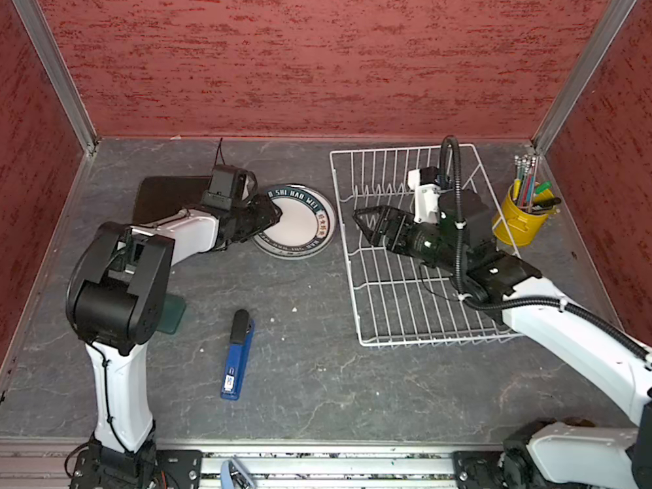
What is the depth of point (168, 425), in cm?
80.3
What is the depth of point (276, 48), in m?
1.064
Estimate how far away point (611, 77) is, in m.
1.037
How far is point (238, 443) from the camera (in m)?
0.800
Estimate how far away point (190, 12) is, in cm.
99.5
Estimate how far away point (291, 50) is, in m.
1.065
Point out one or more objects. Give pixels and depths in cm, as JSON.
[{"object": "yellow pen cup", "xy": [520, 227], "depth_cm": 98.7}, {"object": "blue black stapler", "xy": [243, 325], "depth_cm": 87.2}, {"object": "blue white clip", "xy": [235, 479], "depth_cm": 73.3}, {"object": "pens in cup", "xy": [529, 195], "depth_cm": 99.3}]
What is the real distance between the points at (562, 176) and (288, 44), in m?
0.782
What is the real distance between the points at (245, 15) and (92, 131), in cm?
55.3
